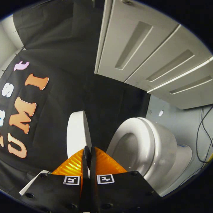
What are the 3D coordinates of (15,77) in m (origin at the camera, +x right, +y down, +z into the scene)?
(-1.129, -0.460, 0.780)

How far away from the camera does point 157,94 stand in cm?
37.6

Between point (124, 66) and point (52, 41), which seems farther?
point (52, 41)

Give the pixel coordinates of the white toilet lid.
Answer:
(76, 133)

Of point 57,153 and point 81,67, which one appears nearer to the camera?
point 57,153

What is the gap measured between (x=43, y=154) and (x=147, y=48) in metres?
1.162

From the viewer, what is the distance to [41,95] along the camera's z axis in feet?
2.670

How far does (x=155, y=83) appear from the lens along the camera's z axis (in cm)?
31.0

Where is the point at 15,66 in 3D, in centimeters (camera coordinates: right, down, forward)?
(-124.8, -70.7, 80.0)

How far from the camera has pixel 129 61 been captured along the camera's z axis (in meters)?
0.244

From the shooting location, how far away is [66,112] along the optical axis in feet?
2.720

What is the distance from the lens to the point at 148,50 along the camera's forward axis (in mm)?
176

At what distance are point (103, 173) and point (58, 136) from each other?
33.85 inches

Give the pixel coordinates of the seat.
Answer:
[133, 139]

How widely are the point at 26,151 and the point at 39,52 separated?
147.2 cm

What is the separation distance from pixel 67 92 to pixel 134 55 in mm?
791

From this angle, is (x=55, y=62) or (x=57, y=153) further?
(x=55, y=62)

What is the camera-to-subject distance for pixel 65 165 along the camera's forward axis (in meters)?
0.083

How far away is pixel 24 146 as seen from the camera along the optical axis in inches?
26.76
